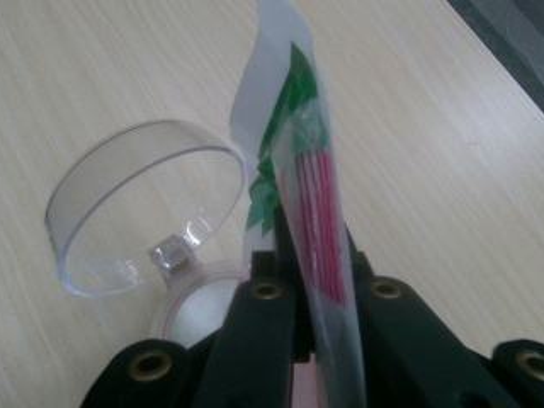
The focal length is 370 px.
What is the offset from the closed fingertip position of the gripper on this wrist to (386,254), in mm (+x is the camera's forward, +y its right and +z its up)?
(198, 89, -34)

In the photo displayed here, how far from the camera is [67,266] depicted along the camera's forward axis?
0.385 ft

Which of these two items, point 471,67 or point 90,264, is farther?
point 471,67

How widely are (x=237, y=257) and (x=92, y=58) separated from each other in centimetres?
21.0

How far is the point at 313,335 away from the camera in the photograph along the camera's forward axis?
7.5 cm

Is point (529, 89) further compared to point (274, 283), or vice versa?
point (529, 89)

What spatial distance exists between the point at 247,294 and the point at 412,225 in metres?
0.281

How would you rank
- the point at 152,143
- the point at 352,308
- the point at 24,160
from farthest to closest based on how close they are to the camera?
the point at 24,160 > the point at 152,143 > the point at 352,308

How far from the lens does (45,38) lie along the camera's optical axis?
30.8 cm

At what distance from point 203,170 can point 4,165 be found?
14.7cm

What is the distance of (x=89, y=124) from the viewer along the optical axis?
0.293m

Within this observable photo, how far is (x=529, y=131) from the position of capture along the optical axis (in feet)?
1.266

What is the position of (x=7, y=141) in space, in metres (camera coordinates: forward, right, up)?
(0.277, -0.201, 0.047)

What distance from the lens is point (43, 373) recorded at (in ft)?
0.771

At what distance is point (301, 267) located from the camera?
80mm

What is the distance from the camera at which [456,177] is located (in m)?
0.348

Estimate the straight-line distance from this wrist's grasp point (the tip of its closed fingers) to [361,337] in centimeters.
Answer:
4.7

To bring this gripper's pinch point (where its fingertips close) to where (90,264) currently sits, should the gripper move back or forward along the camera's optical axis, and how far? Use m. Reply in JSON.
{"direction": "forward", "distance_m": 0.026}

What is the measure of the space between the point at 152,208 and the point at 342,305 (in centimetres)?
23.7

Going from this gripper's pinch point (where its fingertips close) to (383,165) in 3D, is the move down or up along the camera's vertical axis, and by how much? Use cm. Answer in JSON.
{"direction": "up", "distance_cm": 4.3}

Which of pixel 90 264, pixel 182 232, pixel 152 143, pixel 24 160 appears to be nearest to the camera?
pixel 152 143

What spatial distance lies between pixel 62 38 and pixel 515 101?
44.9 centimetres

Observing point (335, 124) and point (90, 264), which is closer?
point (90, 264)

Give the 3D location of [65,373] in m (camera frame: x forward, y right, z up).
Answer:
(0.238, -0.135, -0.111)

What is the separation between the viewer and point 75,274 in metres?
0.125

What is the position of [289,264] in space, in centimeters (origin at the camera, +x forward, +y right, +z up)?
(8.5, 0.4, -1.4)

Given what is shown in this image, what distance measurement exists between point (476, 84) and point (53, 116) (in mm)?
407
